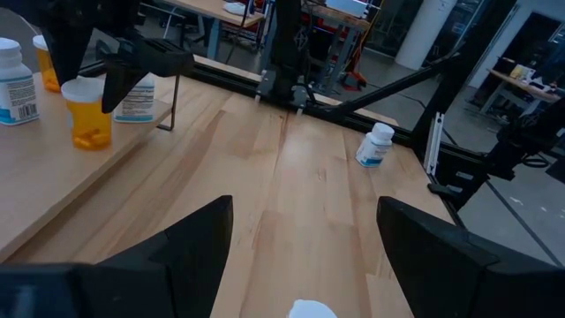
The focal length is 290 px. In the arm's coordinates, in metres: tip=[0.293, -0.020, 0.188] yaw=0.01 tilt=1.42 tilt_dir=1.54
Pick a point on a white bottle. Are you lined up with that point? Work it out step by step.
White bottle: at (16, 80)
Spot straight below the gripper: below the picture
Error right in the picture ~ -0.278 m
Error up in the picture ~ 0.211 m
Picture right, in the arm's axes = (cos(yaw), sin(yaw)) = (cos(0.01), sin(0.01)) = (1.000, 0.010)
Picture up, in the arm's axes = (-sin(yaw), cos(yaw)) = (-0.010, 1.000)
Move = error right * picture right + error up * picture up = -0.278 * (1.000, 0.010) + 0.211 * (-0.010, 1.000) = (-0.280, 0.208) m
Goal = tip + move = (0.293, -0.020) + (-0.280, 0.208) = (0.013, 0.188) m
Distance to move = sqrt((-0.280)**2 + 0.208**2) = 0.349 m
Lined up (within 0.02 m)? 0.349 >= 0.02, so no
